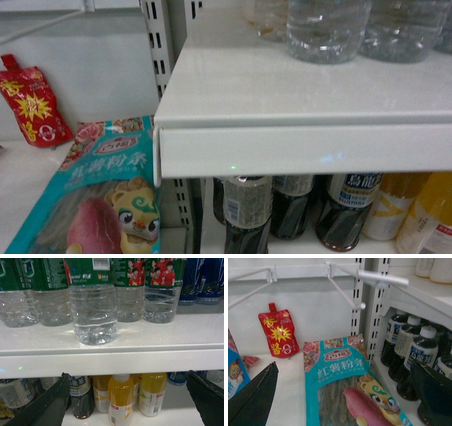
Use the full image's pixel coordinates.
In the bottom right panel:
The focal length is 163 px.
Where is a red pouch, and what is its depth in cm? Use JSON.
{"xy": [278, 334], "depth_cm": 49.4}
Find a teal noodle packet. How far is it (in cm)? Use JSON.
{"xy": [349, 385], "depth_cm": 36.1}
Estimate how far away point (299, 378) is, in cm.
44.7
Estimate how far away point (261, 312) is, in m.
0.472
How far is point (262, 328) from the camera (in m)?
0.497
